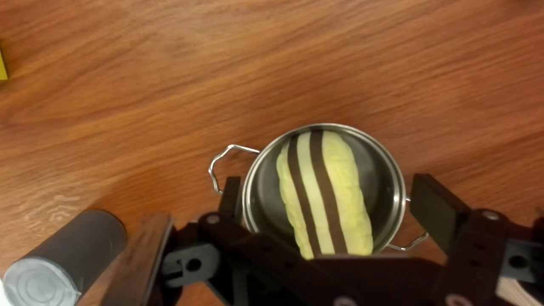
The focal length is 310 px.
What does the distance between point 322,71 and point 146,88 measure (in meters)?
0.121

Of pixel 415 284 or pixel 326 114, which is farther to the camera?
pixel 326 114

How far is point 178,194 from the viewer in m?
0.236

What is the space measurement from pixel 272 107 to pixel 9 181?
211 mm

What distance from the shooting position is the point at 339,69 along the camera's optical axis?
0.205 m

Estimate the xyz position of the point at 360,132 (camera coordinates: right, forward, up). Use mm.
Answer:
(55, 196, 14)

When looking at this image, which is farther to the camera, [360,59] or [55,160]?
[55,160]

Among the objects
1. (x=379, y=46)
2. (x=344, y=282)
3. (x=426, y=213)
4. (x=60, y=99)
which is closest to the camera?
(x=344, y=282)

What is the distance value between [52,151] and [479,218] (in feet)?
0.876

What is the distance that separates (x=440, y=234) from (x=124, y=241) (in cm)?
21.8

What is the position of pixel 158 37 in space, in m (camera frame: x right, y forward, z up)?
(-0.076, 0.205, 0.077)

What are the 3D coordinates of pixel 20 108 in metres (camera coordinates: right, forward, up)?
(-0.181, 0.223, 0.033)

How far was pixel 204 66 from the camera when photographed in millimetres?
209

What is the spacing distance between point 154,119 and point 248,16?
0.096 meters

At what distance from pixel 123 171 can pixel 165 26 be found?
4.28 inches

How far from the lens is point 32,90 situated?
219 millimetres

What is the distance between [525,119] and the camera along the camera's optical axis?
0.683ft

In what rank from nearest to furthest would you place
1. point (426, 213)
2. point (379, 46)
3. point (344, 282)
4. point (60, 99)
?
point (344, 282)
point (426, 213)
point (379, 46)
point (60, 99)

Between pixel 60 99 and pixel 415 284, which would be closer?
pixel 415 284

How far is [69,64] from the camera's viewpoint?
0.698 ft

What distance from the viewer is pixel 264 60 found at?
206mm

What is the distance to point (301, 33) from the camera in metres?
0.200

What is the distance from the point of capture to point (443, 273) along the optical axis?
0.258ft
